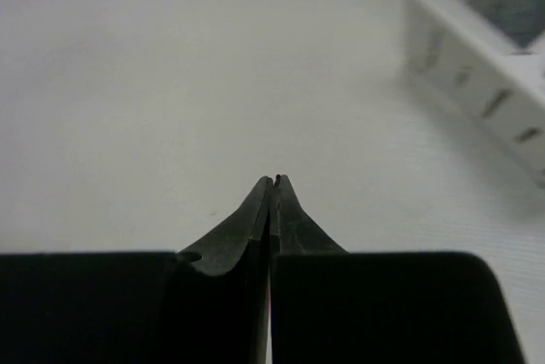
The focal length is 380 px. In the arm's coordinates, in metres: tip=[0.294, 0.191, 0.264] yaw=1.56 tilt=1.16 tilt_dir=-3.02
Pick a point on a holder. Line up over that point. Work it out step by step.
Holder: at (504, 84)
Spot straight below the gripper: (359, 214)
Offset right in the picture ≈ 0.115 m
Offset up in the picture ≈ 0.074 m
Picture right, in the arm's axes = (cos(yaw), sin(yaw)) = (cos(1.56), sin(1.56)) = (0.011, 1.000)
Picture up, in the arm's axes = (-sin(yaw), cos(yaw)) = (-1.000, 0.011)
Move = offset right × picture right + offset up × picture up = 0.115 × (0.011, 1.000) + 0.074 × (-1.000, 0.011) = (-0.073, 0.116) m
New position = tip + move = (0.294, 0.191) + (-0.073, 0.116) = (0.221, 0.307) m
Length of the move = √((-0.073)² + 0.116²) = 0.137 m
Lined up already (within 0.02 m)? 0.137 ≥ 0.02, so no
